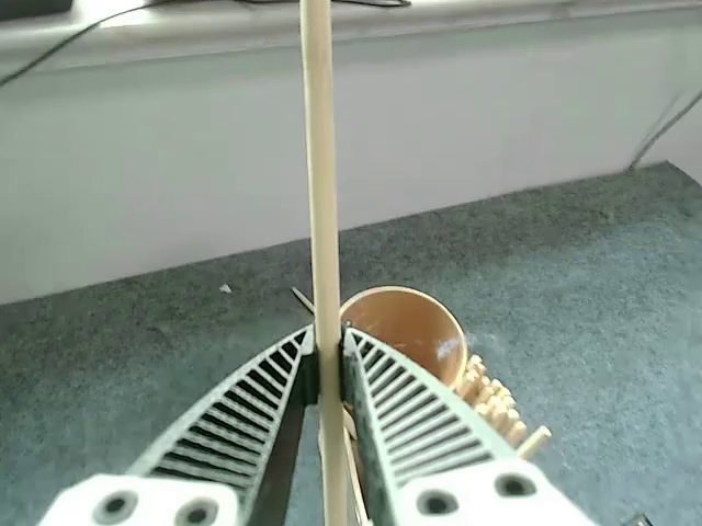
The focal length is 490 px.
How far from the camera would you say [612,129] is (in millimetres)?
631

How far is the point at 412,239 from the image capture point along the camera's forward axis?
22.81 inches

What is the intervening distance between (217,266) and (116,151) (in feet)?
0.527

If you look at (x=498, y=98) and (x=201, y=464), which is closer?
(x=201, y=464)

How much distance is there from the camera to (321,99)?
0.110 m

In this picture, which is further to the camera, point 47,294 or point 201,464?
point 47,294

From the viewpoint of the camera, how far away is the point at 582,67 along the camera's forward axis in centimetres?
53.6

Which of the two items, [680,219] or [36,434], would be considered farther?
[680,219]

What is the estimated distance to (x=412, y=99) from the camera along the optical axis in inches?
19.08

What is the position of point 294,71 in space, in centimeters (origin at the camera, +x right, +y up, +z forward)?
(-4.7, 16.1, 41.8)

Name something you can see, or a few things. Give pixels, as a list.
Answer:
- single chopstick (320,164)

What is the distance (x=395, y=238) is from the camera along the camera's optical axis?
1.899ft

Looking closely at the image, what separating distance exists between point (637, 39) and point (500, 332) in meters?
0.351

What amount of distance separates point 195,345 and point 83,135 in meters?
0.202

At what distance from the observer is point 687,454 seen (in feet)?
1.385

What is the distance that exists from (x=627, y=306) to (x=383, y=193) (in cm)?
28.9

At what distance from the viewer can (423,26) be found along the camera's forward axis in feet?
1.335

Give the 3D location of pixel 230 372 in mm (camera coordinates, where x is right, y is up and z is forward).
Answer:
(-108, -99, 447)
